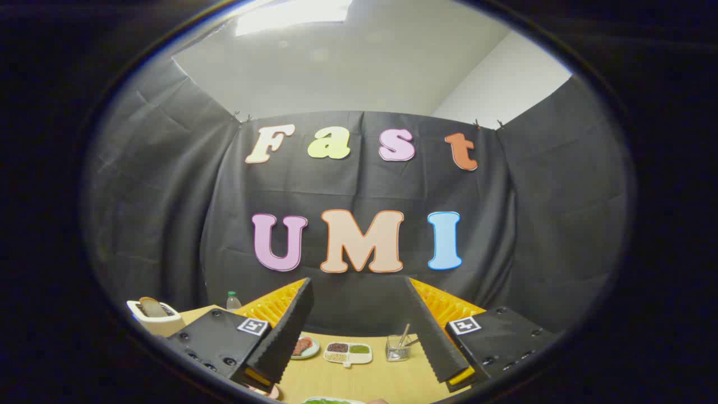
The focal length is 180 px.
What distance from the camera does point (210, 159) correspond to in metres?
0.795

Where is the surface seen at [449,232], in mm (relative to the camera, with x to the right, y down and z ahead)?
(361, 109, 710)

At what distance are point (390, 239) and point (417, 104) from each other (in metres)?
2.330

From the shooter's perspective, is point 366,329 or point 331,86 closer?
point 366,329

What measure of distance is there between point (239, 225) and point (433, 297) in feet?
3.046

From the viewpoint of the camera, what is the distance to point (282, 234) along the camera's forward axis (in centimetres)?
74.9

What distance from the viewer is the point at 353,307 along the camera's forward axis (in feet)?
2.190

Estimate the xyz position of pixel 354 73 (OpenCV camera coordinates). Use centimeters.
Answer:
(-11.0, -180.8, 155.6)

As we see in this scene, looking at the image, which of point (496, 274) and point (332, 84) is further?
point (332, 84)

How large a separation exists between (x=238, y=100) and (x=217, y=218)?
2194mm

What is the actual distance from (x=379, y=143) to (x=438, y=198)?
0.410 m

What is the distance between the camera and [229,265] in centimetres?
70.0

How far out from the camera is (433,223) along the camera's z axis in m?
0.725

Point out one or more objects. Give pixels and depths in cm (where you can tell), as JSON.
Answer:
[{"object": "small plate", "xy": [305, 347]}, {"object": "wooden table", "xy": [392, 382]}, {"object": "small bottle", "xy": [234, 302], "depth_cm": 44.1}, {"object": "white divided tray", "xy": [348, 353]}, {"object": "white toaster", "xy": [154, 322]}, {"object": "glass", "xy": [396, 352]}]

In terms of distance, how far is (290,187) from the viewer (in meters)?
0.801

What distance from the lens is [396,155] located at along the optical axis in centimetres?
81.9

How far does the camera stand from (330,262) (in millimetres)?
708
